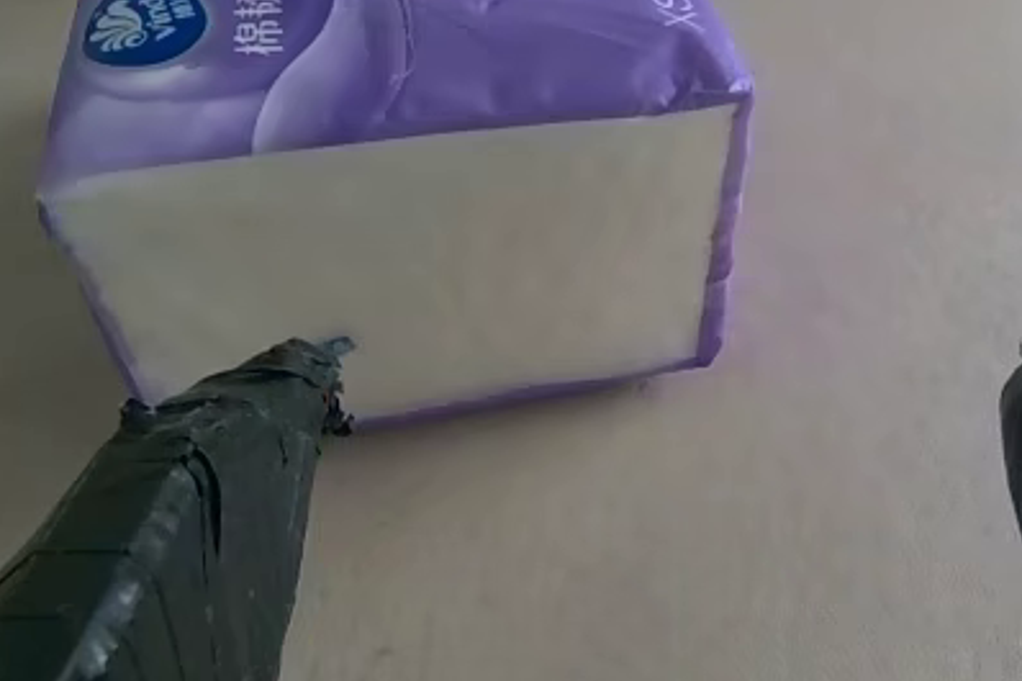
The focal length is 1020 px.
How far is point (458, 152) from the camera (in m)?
0.132
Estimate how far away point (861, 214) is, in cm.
19.3
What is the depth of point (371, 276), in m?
0.144
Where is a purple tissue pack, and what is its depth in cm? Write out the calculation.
Position in the image: (407, 86)
Endpoints: (65, 59), (748, 117)
Span in pixels = √((748 − 65)² + (117 − 59)²) = 685 px
Real span ≈ 9.5 cm
Distance = focal length × real span ÷ span in pixels = 1020 × 9.5 ÷ 685 = 14.1 cm
